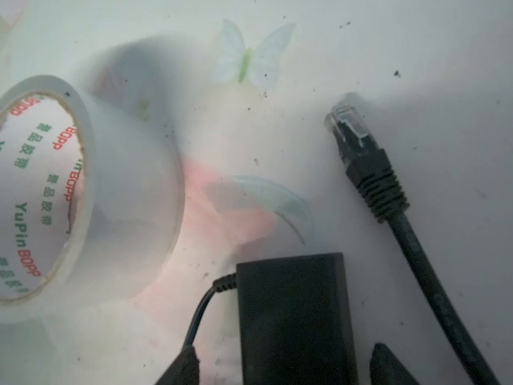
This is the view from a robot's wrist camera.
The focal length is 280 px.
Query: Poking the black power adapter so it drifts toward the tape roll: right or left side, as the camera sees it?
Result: Right.
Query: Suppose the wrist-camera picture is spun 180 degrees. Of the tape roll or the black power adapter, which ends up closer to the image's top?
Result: The black power adapter.
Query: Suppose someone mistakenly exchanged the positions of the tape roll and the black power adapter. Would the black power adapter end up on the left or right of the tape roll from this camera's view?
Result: Left.
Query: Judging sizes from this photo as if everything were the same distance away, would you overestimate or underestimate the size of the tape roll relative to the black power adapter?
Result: Underestimate.
